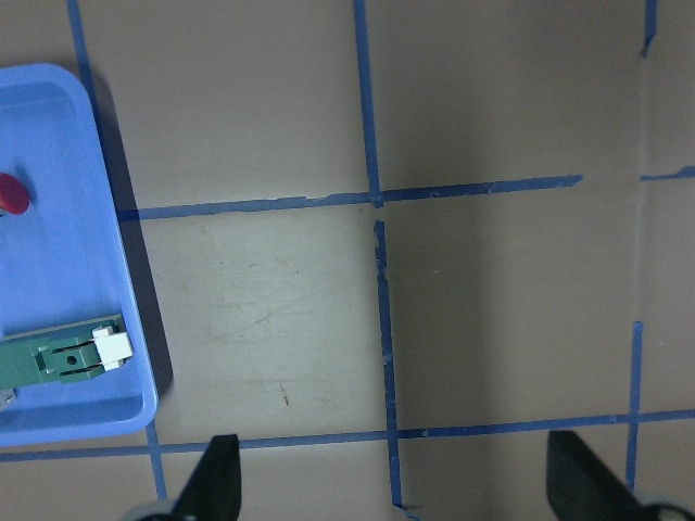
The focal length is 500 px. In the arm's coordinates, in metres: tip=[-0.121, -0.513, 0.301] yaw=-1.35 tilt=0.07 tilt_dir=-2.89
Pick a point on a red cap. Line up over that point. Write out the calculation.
Red cap: at (13, 192)
Going straight down, the gripper lands at: (365, 264)
Gap right in the image ≈ -0.304 m
Gap up in the image ≈ 0.073 m
Image right, in the arm's axes = (cos(yaw), sin(yaw)) = (cos(-1.35), sin(-1.35)) = (0.219, -0.976)
Image up, in the arm's axes = (-sin(yaw), cos(yaw)) = (0.976, 0.219)
Move = gap right · image right + gap up · image up = -0.304 · (0.219, -0.976) + 0.073 · (0.976, 0.219) = (0.005, 0.313) m
New position = tip + move = (-0.121, -0.513) + (0.005, 0.313) = (-0.116, -0.200) m
Length of the move = √(0.005² + 0.313²) = 0.313 m
Lined up before moving (within 0.02 m)? 0.313 ≥ 0.02, so no
